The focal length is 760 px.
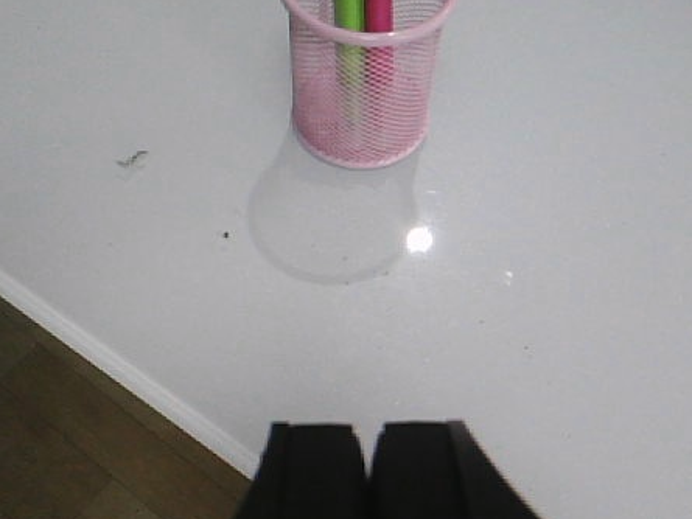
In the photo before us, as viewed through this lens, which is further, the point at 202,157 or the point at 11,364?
the point at 11,364

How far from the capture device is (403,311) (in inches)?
15.39

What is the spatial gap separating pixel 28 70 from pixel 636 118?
1.206 feet

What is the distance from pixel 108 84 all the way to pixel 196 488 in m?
0.79

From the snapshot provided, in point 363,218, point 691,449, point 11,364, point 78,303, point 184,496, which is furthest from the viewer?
point 11,364

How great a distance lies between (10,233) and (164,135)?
3.92 inches

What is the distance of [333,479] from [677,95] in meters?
0.45

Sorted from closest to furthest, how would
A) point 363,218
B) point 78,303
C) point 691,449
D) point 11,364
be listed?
point 691,449 → point 78,303 → point 363,218 → point 11,364

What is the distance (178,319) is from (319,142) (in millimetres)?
126

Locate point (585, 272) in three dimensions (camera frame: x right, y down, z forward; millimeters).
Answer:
(127, 7, 406)

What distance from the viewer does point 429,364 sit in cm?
37.6

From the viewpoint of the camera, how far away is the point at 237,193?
0.43m

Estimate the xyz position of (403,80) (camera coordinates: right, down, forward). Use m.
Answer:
(0.029, -0.090, 0.384)

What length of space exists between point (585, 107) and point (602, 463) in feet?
0.73

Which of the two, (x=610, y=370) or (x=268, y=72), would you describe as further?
(x=268, y=72)

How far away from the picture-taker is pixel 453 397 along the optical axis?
368 millimetres

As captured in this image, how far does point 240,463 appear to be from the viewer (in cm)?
35.0

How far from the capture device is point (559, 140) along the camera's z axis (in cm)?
45.4

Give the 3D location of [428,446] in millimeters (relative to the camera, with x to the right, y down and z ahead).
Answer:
(11, 26, 105)

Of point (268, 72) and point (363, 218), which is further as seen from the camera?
point (268, 72)

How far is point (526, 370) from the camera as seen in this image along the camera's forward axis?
37.6cm

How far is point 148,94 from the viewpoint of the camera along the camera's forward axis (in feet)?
1.52

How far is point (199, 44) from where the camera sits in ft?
1.59
